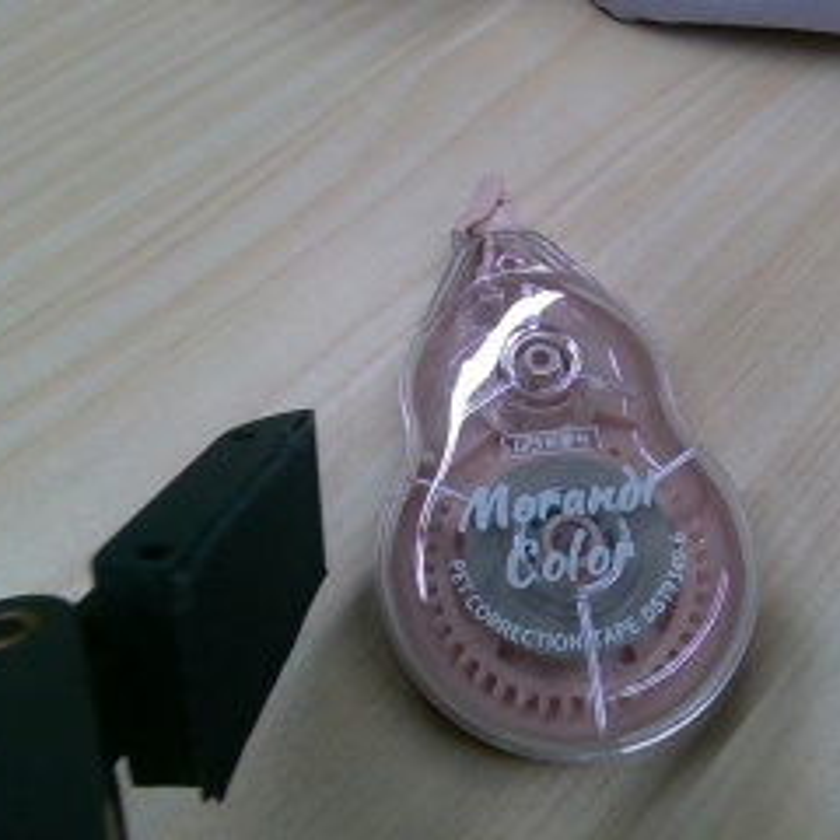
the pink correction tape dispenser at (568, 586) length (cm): 7.2
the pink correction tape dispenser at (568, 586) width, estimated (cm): 5.0
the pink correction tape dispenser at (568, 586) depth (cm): 10.1
